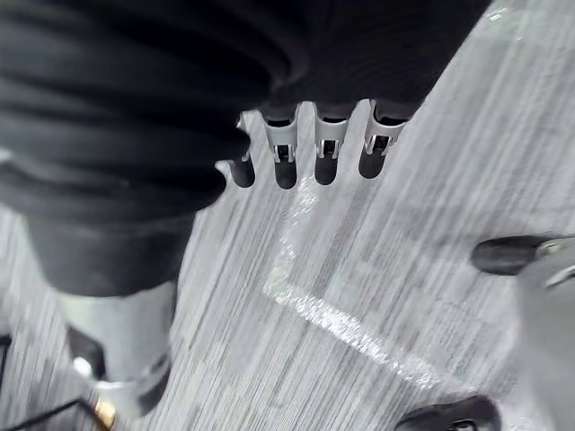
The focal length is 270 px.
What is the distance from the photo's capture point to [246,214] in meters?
0.636

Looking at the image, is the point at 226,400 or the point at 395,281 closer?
the point at 395,281

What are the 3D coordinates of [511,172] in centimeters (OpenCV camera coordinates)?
(38.4, -8.9, 44.8)

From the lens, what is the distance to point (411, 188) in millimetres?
501

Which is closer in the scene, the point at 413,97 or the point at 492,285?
the point at 413,97

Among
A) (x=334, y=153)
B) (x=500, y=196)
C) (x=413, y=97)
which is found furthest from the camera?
(x=500, y=196)

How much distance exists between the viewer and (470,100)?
465 millimetres

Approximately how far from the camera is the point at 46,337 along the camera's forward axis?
3.568ft

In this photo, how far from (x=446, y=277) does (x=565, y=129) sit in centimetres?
29.8

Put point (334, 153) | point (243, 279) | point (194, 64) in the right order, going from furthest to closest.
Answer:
1. point (243, 279)
2. point (334, 153)
3. point (194, 64)

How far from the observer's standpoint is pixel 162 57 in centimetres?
4.5

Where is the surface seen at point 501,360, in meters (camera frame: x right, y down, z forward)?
(0.398, 0.242, 0.483)

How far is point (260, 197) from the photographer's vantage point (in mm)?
619

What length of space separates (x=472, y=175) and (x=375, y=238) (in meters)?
0.192

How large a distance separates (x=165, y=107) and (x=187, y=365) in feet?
2.870

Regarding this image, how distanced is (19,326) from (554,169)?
184.3 centimetres

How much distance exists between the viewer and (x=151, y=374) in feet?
0.245

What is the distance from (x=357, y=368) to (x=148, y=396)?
1.942 feet

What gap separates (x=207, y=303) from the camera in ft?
2.315

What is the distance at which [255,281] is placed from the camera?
0.638 metres

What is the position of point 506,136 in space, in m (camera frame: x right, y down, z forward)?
(0.376, -0.149, 0.449)

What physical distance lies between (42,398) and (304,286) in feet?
4.284

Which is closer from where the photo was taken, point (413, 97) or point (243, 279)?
point (413, 97)
